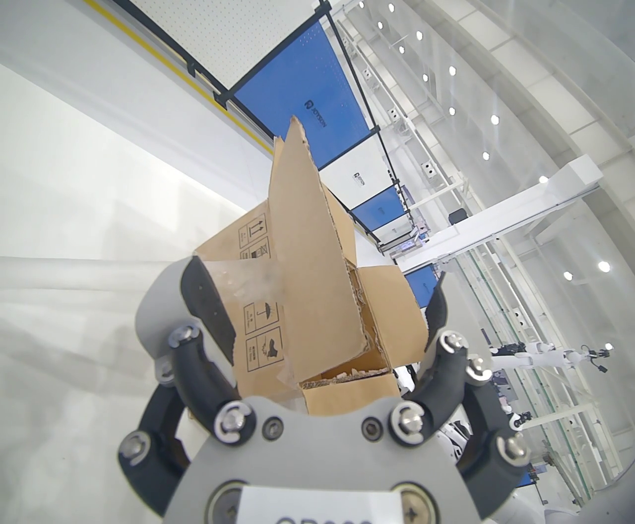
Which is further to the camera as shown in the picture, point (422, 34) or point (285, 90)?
point (422, 34)

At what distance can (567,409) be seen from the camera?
5.249 m

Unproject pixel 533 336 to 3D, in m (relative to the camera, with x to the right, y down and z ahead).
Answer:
(5.663, 2.023, 6.100)

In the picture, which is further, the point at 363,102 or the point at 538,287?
the point at 538,287

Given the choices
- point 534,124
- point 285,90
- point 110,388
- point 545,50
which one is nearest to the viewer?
point 110,388

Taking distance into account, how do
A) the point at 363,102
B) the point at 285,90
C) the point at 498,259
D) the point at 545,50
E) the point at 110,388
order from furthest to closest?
the point at 498,259, the point at 545,50, the point at 363,102, the point at 285,90, the point at 110,388

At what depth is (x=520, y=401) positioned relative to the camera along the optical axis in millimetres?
5995

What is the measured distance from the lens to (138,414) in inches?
8.99

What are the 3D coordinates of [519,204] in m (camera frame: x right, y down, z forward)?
(4.746, -1.393, 5.544)

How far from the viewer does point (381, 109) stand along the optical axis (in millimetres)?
6112

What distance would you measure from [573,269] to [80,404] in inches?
342.46

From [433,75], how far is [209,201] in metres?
8.628

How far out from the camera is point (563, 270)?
19.422ft

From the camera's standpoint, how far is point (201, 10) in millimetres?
1482

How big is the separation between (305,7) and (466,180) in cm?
640.5

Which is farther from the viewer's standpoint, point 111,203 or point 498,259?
point 498,259

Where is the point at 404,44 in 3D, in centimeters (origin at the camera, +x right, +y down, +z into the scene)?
(229.2, -621.2, 640.9)

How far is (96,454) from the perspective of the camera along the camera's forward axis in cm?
18.8

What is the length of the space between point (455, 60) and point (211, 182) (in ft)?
25.899

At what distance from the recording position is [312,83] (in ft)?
7.098

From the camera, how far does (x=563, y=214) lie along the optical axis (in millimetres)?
5577

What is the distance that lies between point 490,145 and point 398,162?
2521mm

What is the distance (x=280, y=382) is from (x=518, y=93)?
8.183 metres
